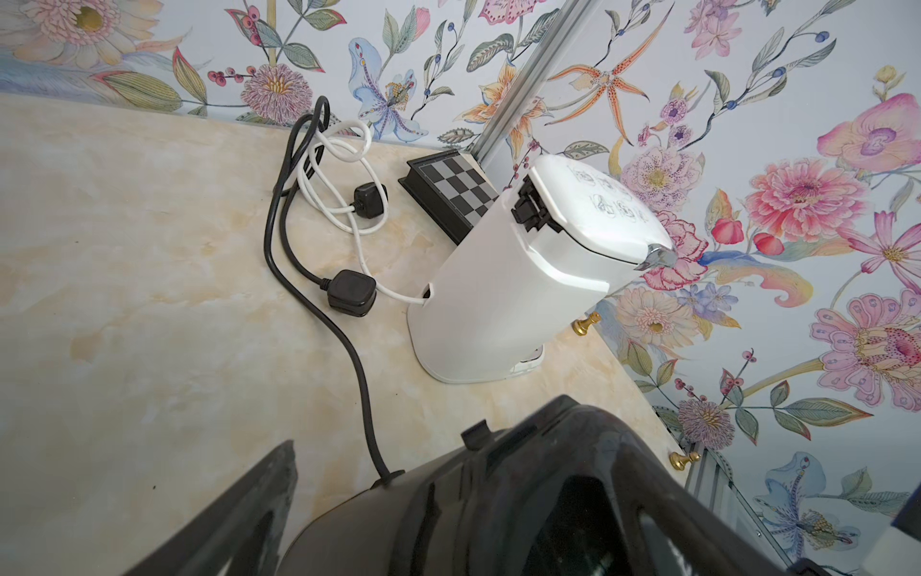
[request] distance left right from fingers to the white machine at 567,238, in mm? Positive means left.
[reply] -82
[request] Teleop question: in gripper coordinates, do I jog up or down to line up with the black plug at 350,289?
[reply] down
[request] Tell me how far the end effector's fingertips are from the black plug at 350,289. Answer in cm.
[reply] 25.8
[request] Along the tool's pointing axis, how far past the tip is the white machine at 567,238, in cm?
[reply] 16.3
